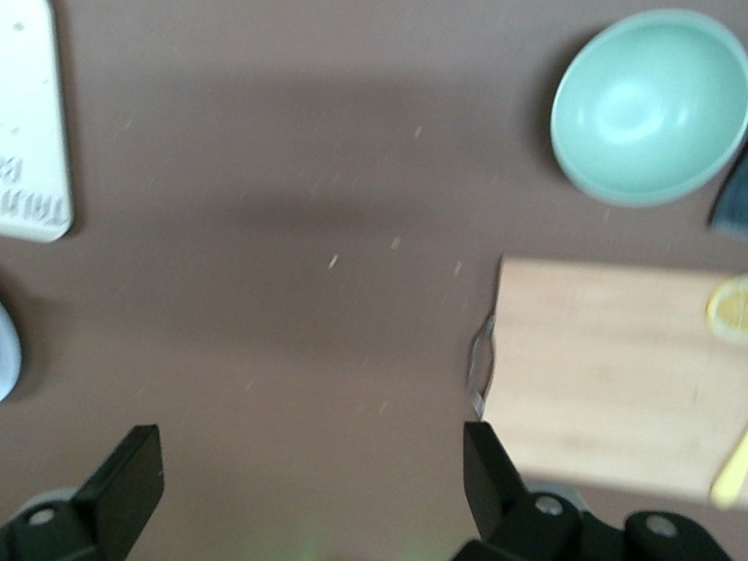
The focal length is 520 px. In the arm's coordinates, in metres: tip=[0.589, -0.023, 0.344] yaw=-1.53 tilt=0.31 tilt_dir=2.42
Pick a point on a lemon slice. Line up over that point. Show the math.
Lemon slice: at (738, 305)
Where the gripper would land: (411, 189)
Offset right in the picture ≈ 0.288 m
Offset up in the picture ≈ -0.090 m
Picture right, in the arm's axes = (cos(yaw), sin(yaw)) = (cos(-1.53), sin(-1.53)) = (0.041, -0.999)
Picture up, in the arm's axes = (-sin(yaw), cos(yaw)) = (0.999, 0.041)
Move = offset right × picture right + offset up × picture up = 0.288 × (0.041, -0.999) + (-0.090) × (0.999, 0.041) = (-0.078, -0.291) m
New position = tip + move = (0.589, -0.023) + (-0.078, -0.291) = (0.511, -0.314) m
Distance to move = √((-0.078)² + (-0.291)²) = 0.301 m
Already lined up (within 0.02 m)? 0.301 ≥ 0.02, so no
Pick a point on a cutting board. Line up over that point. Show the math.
Cutting board: at (617, 391)
Where the gripper would land: (411, 189)
Offset right in the picture ≈ 0.205 m
Offset up in the picture ≈ -0.191 m
Picture right, in the arm's axes = (cos(yaw), sin(yaw)) = (cos(-1.53), sin(-1.53)) = (0.041, -0.999)
Picture up, in the arm's axes = (-sin(yaw), cos(yaw)) = (0.999, 0.041)
Move = offset right × picture right + offset up × picture up = 0.205 × (0.041, -0.999) + (-0.191) × (0.999, 0.041) = (-0.182, -0.213) m
New position = tip + move = (0.589, -0.023) + (-0.182, -0.213) = (0.407, -0.236) m
Distance to move = √((-0.182)² + (-0.213)²) = 0.280 m
Already lined up (within 0.02 m)? 0.280 ≥ 0.02, so no
